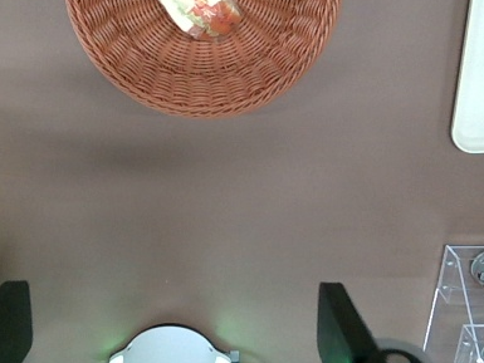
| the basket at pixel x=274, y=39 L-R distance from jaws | 9 centimetres right |
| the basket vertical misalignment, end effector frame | 9 centimetres up |
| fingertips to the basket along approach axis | 43 centimetres |
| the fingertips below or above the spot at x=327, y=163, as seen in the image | below |
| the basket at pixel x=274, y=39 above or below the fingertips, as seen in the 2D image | above |
